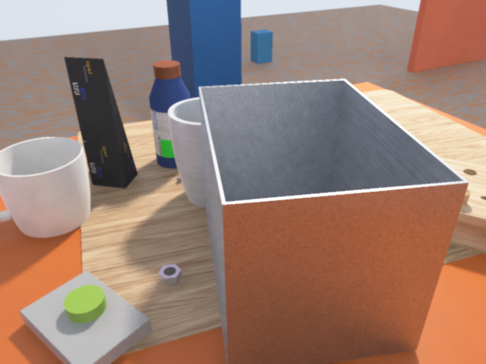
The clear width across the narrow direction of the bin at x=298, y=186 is 127 millimeters.
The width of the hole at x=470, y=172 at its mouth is 13 millimeters.
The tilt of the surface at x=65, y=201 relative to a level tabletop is 86 degrees.
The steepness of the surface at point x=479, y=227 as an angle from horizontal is 90 degrees.
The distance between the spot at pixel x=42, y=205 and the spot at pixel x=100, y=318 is 133 millimeters.
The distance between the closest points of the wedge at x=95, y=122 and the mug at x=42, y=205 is 25 millimeters.
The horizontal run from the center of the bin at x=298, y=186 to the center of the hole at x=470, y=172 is 219 millimeters.
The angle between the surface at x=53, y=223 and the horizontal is 81 degrees.
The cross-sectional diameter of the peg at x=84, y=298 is 28 millimeters.
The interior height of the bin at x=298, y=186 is 133 millimeters.
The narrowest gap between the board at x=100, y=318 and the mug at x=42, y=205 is 74 millimeters.
